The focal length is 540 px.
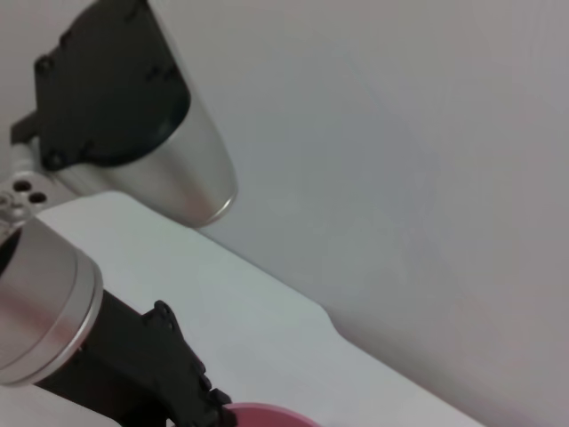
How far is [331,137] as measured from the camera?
49.6 cm

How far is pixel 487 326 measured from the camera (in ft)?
1.572

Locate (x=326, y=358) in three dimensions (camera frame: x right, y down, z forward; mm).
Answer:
(36, 142, 532)

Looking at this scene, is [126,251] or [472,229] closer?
[472,229]

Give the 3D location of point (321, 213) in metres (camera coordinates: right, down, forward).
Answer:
(0.031, -0.002, 0.543)

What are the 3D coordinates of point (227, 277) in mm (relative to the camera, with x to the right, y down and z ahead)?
(-74, 74, 628)

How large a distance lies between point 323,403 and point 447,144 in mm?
251

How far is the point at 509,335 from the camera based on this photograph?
469 millimetres

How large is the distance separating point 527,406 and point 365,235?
209 millimetres

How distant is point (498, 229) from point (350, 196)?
5.39 inches

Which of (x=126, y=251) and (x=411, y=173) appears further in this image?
(x=126, y=251)

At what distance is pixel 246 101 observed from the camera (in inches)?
21.24

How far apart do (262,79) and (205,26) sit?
0.256 feet

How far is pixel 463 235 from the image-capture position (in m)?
0.454

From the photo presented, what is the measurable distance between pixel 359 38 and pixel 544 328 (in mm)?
281

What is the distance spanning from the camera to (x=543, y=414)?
18.99 inches

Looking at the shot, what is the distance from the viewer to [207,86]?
559mm

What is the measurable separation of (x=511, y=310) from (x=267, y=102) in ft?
0.952

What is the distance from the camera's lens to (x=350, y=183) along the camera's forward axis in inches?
19.86

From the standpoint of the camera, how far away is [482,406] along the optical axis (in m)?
0.518
